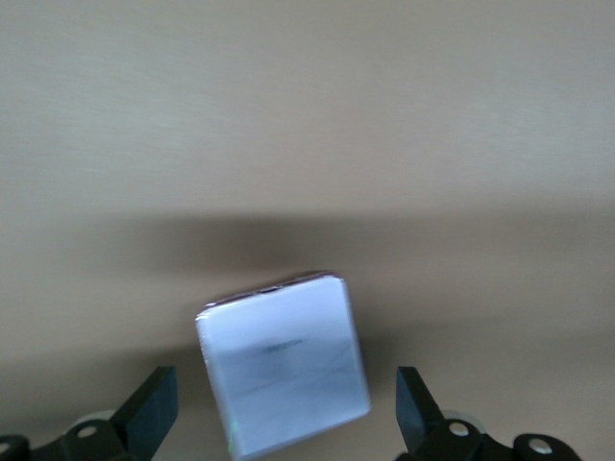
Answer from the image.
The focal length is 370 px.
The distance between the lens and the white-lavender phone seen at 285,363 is 16.3 cm.
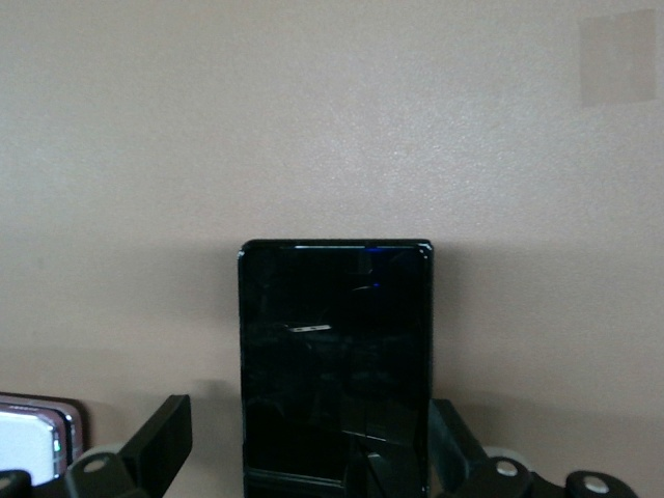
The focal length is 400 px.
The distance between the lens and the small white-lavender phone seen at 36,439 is 16.2 cm.
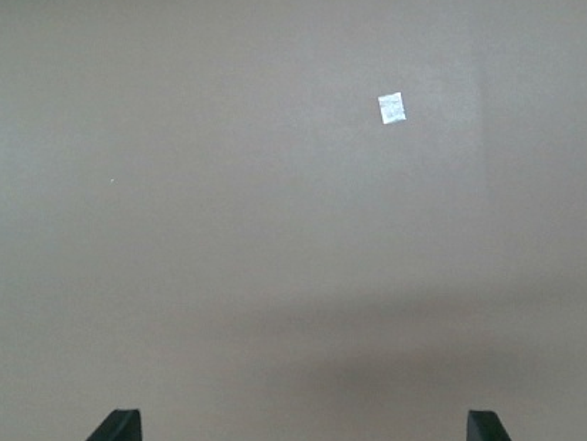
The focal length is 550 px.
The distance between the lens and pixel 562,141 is 54.1 cm.
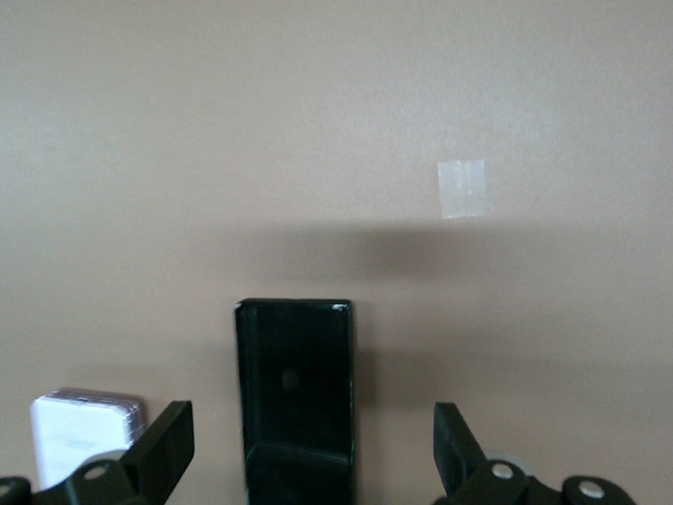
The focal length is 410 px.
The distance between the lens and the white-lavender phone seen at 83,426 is 27.7 cm.
